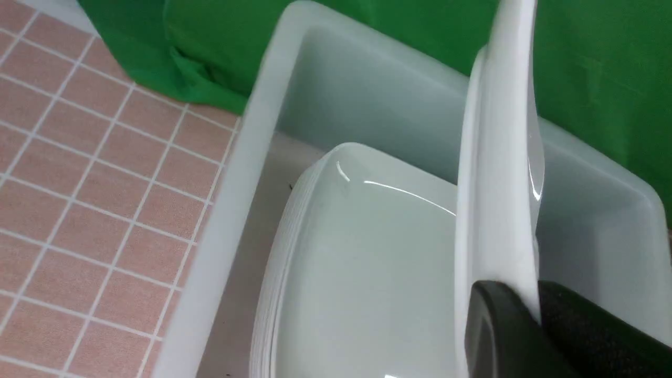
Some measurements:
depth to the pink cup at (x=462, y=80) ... not in the image
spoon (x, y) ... not found
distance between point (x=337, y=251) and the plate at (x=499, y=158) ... 9.7 inches
